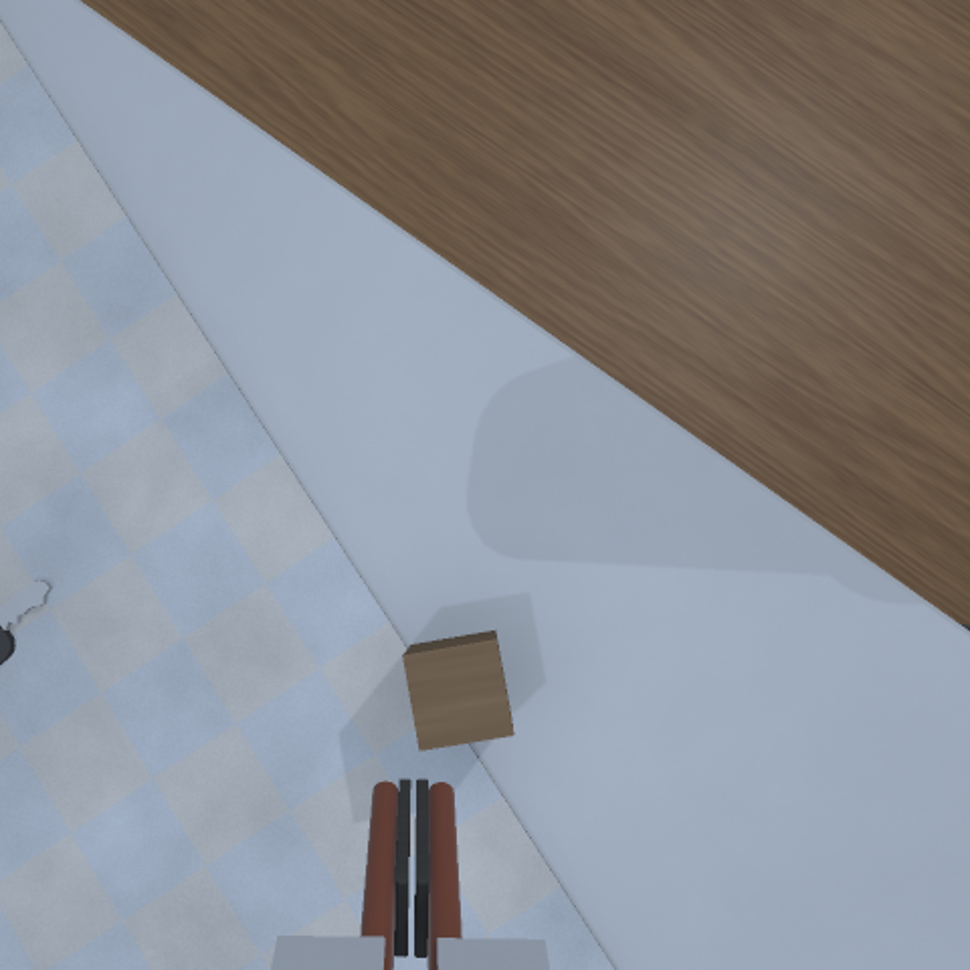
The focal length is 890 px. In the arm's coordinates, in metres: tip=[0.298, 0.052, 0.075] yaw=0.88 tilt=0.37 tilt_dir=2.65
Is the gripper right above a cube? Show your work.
Cube: pixel (457, 690)
Where the gripper would land: (443, 704)
Gap right in the image ≈ 0.004 m
Gap up in the image ≈ 0.005 m
Image right, in the arm's axes = (cos(yaw), sin(yaw)) = (cos(0.88), sin(0.88)) = (0.637, 0.771)
Image up, in the arm's axes = (-sin(yaw), cos(yaw)) = (-0.771, 0.637)
Move = gap right · image right + gap up · image up = 0.004 · (0.637, 0.771) + 0.005 · (-0.771, 0.637) = (-0.001, 0.006) m
New position = tip + move = (0.298, 0.052) + (-0.001, 0.006) = (0.297, 0.058) m
Length of the move = √((-0.001)² + 0.006²) = 0.006 m
Lined up (within 0.02 m)? 0.006 < 0.02, so yes
